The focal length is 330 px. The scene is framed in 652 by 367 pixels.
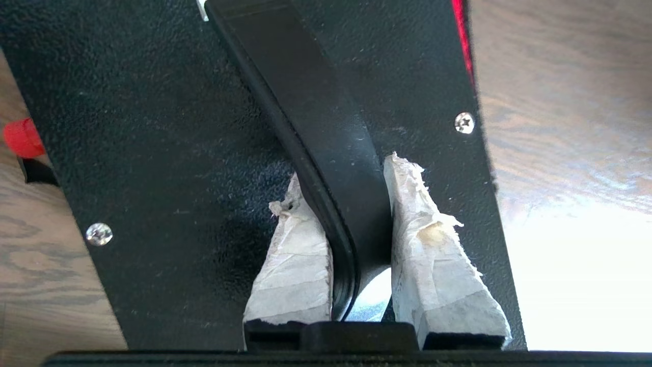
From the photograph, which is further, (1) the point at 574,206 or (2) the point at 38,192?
(1) the point at 574,206

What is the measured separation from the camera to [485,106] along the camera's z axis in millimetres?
433

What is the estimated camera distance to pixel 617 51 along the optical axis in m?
0.44

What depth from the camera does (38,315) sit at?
1.303 ft

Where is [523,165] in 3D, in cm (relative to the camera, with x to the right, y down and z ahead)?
(27.4, -2.6, 45.3)

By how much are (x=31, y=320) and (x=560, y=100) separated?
73.7 centimetres

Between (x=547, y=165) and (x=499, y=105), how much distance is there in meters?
0.12

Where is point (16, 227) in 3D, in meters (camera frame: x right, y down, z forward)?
(-0.358, 0.049, 0.376)

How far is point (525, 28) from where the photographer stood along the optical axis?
42.1cm

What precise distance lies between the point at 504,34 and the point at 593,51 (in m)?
0.13

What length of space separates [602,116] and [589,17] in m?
0.13

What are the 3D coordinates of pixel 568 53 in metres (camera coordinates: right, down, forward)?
(0.324, -0.174, 0.434)

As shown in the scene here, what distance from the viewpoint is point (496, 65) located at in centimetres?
42.5

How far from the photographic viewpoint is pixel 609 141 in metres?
0.47

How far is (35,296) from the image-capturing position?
0.39 metres

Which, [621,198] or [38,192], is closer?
[38,192]

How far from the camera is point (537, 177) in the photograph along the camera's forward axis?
46.0 cm

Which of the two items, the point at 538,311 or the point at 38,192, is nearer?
the point at 38,192

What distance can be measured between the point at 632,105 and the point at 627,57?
0.218 ft

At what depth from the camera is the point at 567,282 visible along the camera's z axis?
494 mm

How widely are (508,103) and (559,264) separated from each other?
257 mm
